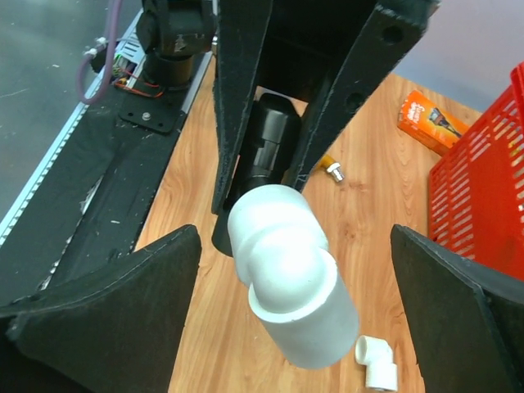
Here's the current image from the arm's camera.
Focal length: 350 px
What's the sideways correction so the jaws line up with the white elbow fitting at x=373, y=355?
Right: 9.5 cm.
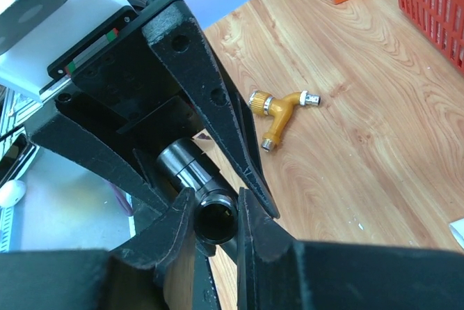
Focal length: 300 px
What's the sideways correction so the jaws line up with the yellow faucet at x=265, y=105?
Right: 8.3 cm.
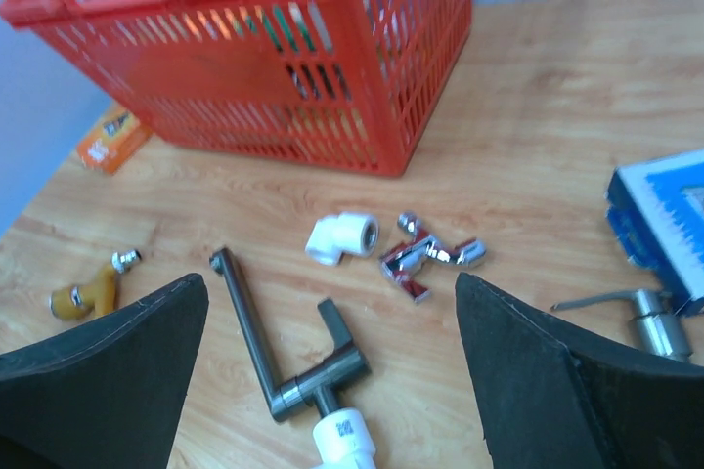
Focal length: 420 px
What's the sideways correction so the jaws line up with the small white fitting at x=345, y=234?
Right: 1.8 cm.
